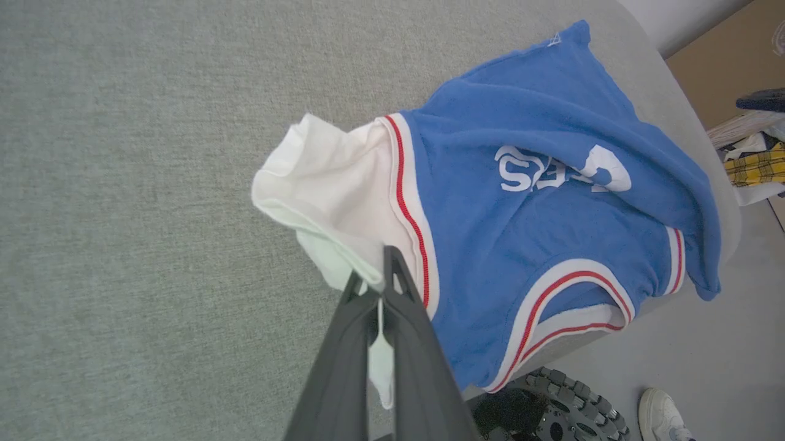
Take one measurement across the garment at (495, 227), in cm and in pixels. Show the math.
Physical size ≈ 20.7 cm
Edges: (437, 89), (545, 343)
Size in the image = √((545 - 437)² + (343 - 89)²) = 276 px
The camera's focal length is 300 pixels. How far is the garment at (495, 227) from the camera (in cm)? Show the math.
Depth = focal length × physical size / size in the image = 300 × 20.7 / 276 = 22.5 cm
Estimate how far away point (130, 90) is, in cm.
14.3
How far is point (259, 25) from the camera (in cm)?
18.2
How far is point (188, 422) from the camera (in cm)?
13.1
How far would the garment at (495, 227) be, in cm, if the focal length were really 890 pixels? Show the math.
Depth = focal length × physical size / size in the image = 890 × 20.7 / 276 = 66.8 cm
